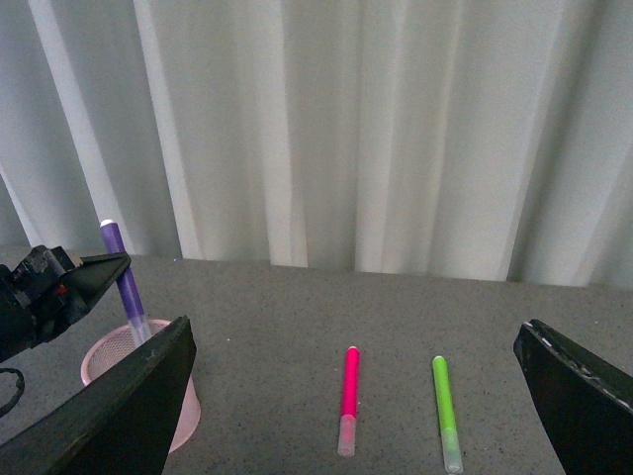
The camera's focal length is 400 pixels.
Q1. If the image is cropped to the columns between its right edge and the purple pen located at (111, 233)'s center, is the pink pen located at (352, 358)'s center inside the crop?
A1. yes

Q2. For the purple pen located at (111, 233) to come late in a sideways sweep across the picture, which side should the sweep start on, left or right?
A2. right

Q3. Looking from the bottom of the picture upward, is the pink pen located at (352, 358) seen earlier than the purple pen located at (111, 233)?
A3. yes

